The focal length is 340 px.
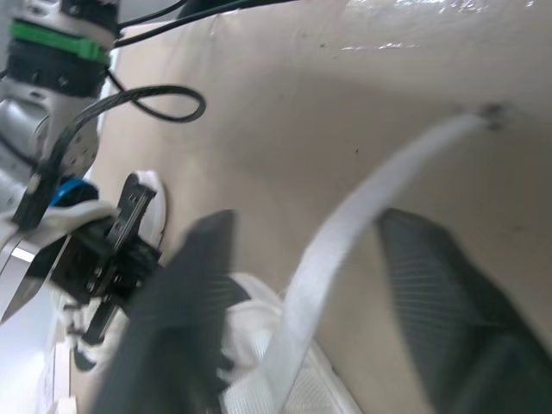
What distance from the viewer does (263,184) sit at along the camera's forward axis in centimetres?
22.1

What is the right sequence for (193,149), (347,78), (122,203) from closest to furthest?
(347,78) < (122,203) < (193,149)

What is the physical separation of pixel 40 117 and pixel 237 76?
147 millimetres

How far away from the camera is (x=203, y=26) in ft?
1.081

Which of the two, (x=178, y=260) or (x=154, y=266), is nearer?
(x=178, y=260)

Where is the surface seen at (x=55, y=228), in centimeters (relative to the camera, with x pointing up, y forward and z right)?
(-1.3, 19.0, -12.5)

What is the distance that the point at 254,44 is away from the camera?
253mm

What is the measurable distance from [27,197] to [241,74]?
166 mm

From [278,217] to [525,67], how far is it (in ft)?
0.444

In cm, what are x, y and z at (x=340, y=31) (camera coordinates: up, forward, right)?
(9.6, 18.6, 3.5)

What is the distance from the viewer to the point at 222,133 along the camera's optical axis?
10.75 inches

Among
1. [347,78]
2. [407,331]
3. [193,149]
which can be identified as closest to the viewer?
[407,331]

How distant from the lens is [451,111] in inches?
5.16

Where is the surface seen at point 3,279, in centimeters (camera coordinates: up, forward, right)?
(-3.7, 16.6, -13.5)

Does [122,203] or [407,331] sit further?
[122,203]

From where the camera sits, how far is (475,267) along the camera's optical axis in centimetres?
7.0

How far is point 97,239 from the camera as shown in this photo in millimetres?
213

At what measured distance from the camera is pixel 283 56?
22.4 cm

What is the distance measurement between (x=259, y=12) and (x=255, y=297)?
208mm

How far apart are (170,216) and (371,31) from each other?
24.7cm

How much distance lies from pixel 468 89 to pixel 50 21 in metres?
0.267

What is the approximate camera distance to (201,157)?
0.974 feet

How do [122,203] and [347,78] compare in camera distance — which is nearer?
[347,78]
